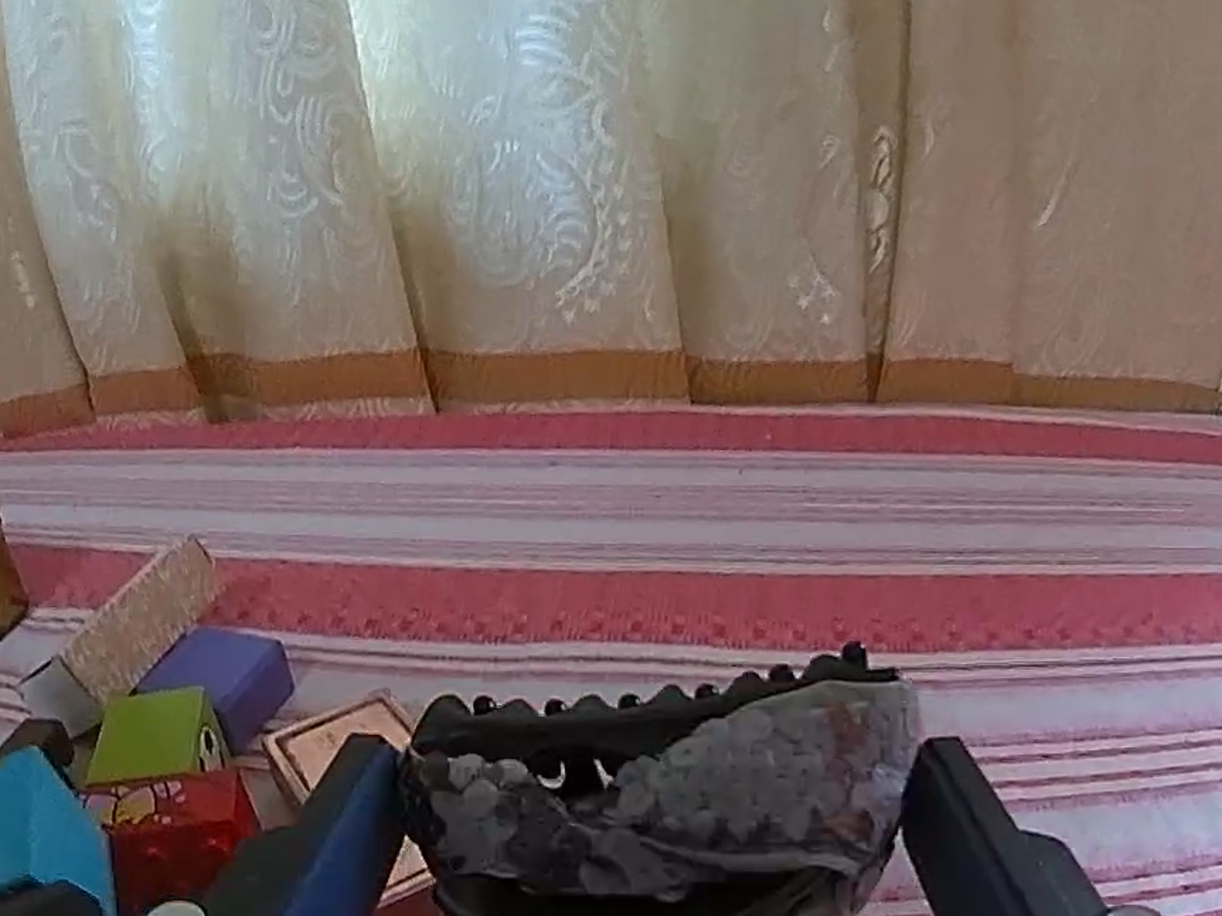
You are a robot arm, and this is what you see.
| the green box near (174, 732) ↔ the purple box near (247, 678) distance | 4.5 centimeters. |
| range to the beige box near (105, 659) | 22.9 centimeters. |
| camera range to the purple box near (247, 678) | 24.6 centimeters. |
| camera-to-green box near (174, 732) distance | 20.2 centimeters. |
